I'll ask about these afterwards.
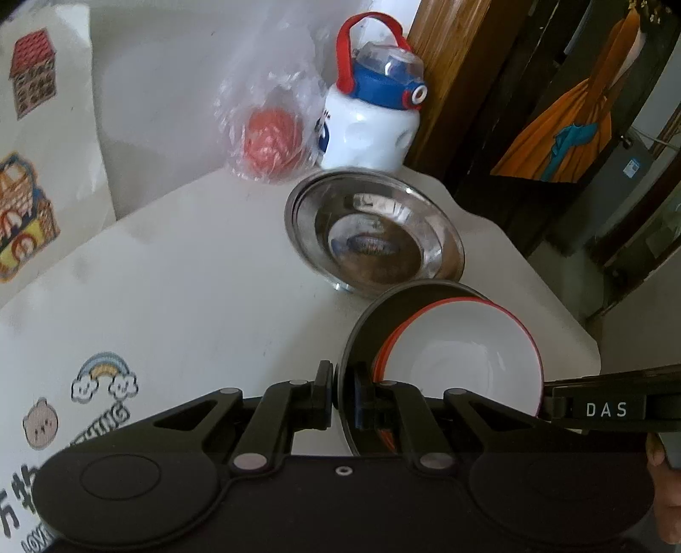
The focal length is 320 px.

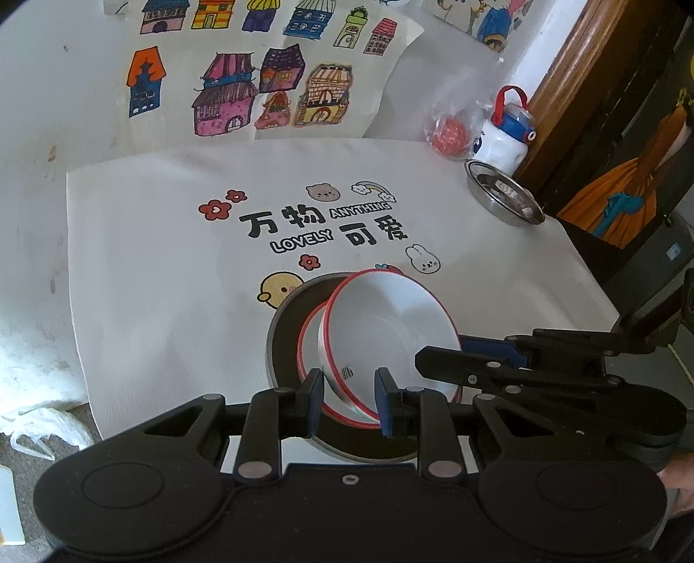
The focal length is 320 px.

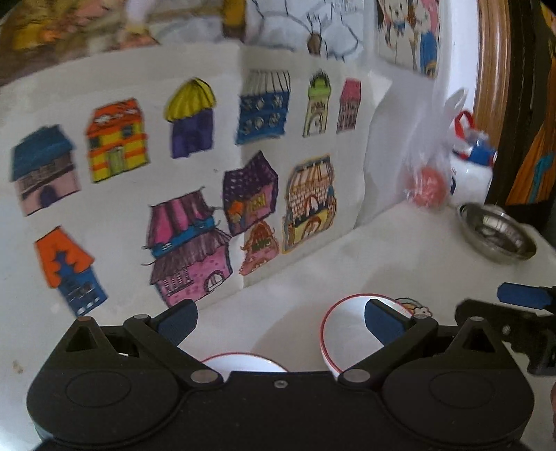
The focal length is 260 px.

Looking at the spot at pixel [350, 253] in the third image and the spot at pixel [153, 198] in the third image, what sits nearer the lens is the spot at pixel [153, 198] in the third image.
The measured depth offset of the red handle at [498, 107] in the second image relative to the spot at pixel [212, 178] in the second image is 17.0 cm.
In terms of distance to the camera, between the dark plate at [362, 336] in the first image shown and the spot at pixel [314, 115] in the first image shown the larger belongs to the spot at pixel [314, 115] in the first image shown.
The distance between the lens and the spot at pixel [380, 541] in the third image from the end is 3.9 cm.
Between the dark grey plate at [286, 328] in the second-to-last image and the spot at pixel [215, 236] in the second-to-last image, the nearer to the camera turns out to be the dark grey plate at [286, 328] in the second-to-last image.
